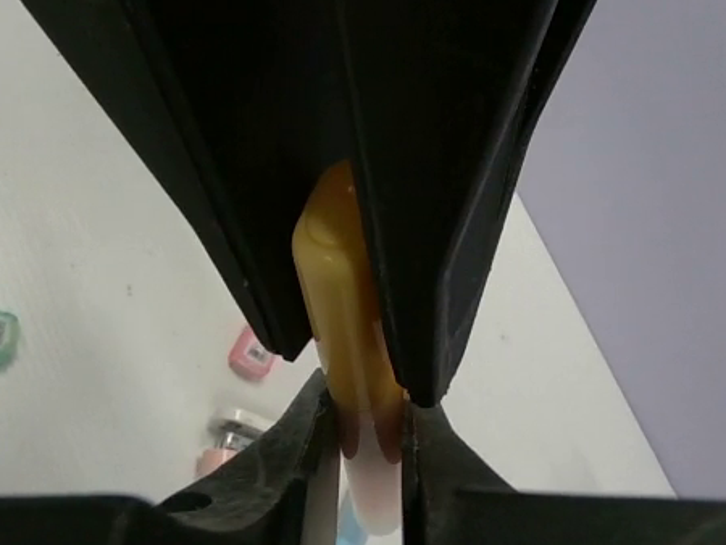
Query: Let me know the depth of the point at [384, 466].
Result: 13 cm.
Query: Which lies at the greater depth: the point at [28, 55] or the point at [360, 186]?
Result: The point at [28, 55].
Query: Is it the point at [187, 102] or the point at [286, 374] that's closer to the camera?
Result: The point at [187, 102].
